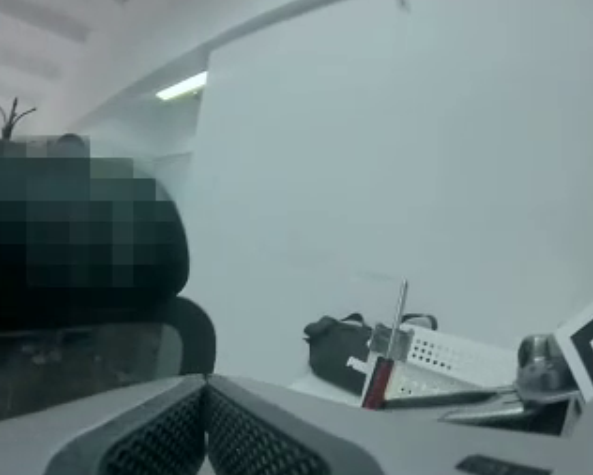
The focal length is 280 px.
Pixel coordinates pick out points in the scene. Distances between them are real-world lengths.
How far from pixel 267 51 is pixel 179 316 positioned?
4.158ft

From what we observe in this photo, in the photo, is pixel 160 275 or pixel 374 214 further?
pixel 374 214

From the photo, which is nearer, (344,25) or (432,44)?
(432,44)

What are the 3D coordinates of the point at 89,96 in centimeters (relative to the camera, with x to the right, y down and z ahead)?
(-209.7, -154.9, 226.5)

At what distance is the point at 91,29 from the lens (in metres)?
2.511

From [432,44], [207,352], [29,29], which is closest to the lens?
[207,352]

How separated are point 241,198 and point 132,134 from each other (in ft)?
9.998

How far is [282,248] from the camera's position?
105.7cm

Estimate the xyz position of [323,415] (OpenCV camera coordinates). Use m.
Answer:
(0.011, 0.053, 0.080)

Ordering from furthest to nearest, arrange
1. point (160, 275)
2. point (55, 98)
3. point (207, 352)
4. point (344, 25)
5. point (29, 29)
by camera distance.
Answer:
point (55, 98), point (29, 29), point (344, 25), point (207, 352), point (160, 275)

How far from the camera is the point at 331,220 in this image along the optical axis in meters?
0.979

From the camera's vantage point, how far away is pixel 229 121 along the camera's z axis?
1.245 meters

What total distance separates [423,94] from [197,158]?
1.016 m

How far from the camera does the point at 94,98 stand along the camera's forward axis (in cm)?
214.6

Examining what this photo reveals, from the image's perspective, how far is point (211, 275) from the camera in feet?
4.003

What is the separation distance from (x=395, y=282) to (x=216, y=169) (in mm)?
886

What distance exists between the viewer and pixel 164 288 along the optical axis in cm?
27.2

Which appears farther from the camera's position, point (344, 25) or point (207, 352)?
point (344, 25)

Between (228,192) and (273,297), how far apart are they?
50.0 cm

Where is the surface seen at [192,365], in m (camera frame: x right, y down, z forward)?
(-0.130, 0.172, 0.340)

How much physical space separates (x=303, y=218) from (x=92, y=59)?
11.048ft

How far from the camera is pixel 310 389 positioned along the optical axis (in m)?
0.695

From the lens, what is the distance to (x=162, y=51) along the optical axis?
155.0cm
